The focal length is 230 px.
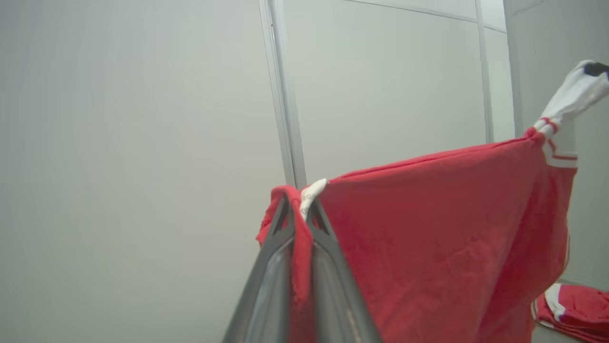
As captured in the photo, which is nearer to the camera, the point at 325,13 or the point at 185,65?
the point at 185,65

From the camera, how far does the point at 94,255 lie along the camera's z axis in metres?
0.52

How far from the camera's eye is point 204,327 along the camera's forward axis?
0.62 meters

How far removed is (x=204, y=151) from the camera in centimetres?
61.3

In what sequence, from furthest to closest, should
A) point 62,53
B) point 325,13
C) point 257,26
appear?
point 325,13 → point 257,26 → point 62,53

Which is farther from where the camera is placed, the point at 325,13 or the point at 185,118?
the point at 325,13

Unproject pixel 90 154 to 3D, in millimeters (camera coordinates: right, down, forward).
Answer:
(-492, -60, 506)

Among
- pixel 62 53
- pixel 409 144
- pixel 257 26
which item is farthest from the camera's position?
pixel 409 144

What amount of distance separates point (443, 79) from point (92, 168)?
127.3 cm

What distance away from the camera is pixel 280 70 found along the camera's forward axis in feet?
2.26

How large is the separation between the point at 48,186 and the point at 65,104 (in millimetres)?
185

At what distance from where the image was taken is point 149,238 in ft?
1.85

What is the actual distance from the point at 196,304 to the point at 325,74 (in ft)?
2.57

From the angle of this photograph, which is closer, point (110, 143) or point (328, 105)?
point (110, 143)

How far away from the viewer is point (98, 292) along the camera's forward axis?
51.9 cm

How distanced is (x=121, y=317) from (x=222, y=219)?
0.33 meters

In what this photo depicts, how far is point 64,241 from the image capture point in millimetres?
489

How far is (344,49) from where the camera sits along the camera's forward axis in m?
0.78

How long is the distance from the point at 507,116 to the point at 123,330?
1803 mm

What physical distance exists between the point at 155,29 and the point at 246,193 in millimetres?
468

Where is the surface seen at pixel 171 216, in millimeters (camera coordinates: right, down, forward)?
(-346, 91, 584)

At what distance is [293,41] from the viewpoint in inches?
27.82

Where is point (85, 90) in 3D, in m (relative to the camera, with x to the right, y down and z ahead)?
(-0.498, -0.201, 0.497)
